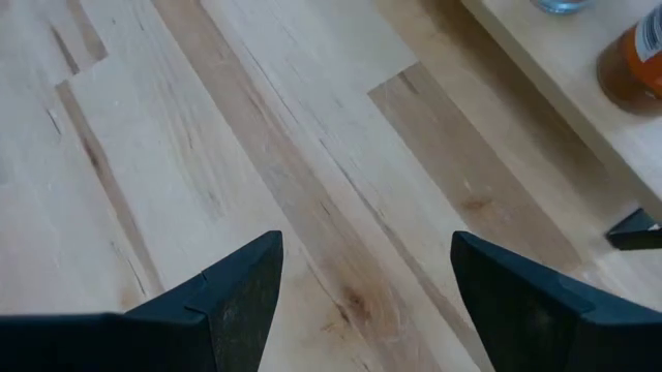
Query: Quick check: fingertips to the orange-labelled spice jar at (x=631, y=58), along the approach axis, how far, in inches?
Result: Roughly 2.6 inches.
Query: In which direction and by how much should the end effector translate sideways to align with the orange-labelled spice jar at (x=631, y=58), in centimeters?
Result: It's 12.3 centimeters to the right.
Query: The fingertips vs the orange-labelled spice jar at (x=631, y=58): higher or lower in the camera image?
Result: In the camera image, the fingertips appear lower than the orange-labelled spice jar at (x=631, y=58).
